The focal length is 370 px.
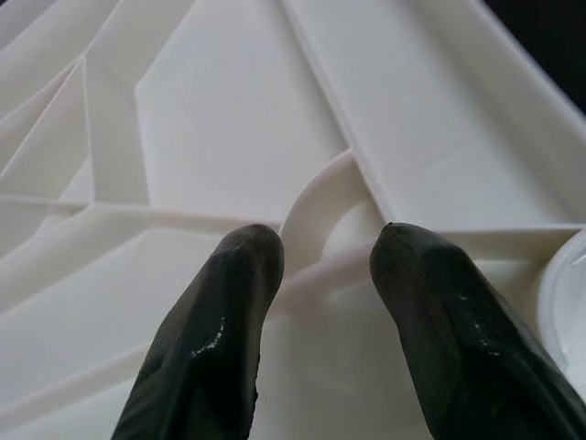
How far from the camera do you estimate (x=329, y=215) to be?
13.0 cm

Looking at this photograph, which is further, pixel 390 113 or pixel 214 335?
pixel 390 113

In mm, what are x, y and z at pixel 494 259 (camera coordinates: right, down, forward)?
(56, 11, 106)

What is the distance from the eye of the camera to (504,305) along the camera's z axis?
6.3cm

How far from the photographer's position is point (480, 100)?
12.3cm

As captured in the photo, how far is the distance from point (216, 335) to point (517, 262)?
0.083 meters

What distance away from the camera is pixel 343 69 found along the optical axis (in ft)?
0.492

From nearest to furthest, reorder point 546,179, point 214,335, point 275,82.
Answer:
point 214,335, point 546,179, point 275,82

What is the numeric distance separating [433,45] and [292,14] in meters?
0.068

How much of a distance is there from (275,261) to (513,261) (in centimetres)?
6.5

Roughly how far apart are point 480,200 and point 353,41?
0.083m

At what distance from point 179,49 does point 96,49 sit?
0.138ft

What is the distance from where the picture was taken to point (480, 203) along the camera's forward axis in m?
0.116

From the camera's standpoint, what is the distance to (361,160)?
132mm

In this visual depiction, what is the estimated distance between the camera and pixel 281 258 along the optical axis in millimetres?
103

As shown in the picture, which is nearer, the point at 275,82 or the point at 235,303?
the point at 235,303

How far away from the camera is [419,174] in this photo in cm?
12.5

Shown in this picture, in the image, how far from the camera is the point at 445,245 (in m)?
0.075

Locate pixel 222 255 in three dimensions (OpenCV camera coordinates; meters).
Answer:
(-0.016, 0.007, 0.077)

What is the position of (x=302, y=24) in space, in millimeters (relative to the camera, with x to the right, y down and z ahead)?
(2, -87, 166)

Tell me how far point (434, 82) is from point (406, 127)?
2.0 cm

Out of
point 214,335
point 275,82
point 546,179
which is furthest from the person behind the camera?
point 275,82

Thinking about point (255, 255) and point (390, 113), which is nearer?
point (255, 255)
